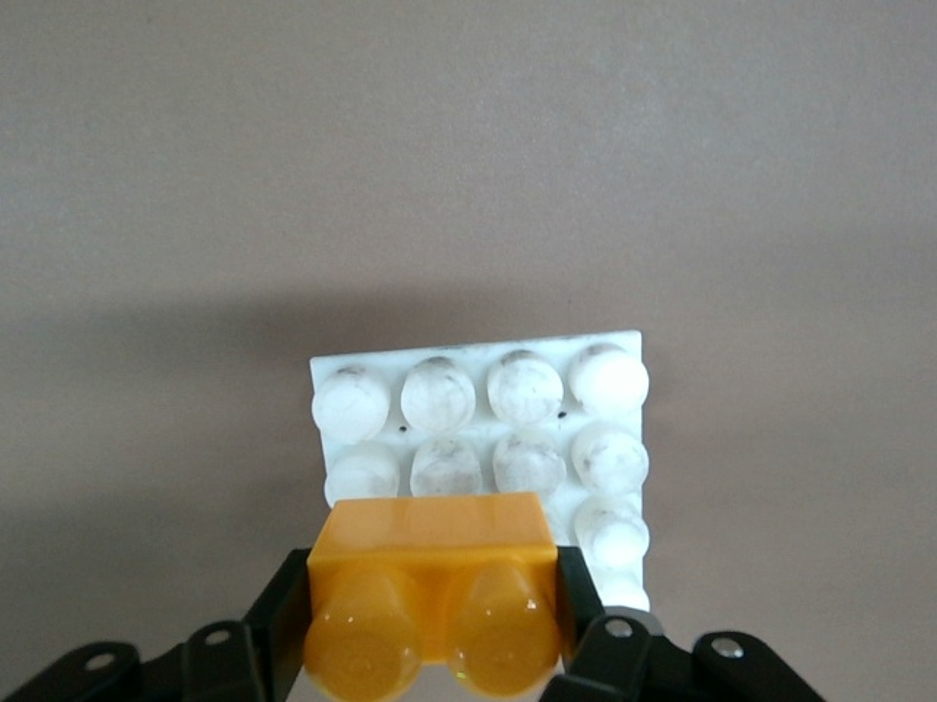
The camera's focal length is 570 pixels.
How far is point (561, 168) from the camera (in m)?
0.203
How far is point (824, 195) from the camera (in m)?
0.208
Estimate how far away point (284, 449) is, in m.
0.223
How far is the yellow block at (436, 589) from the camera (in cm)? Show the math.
True size: about 4.3 cm
Endpoints: (433, 498), (439, 663)
Size in the image = sqrt((439 - 433)^2 + (663 - 498)^2) = 165 px
Distance from the camera = focal length * true size / size in the image = 570 * 4.3 / 165 = 14.9 cm
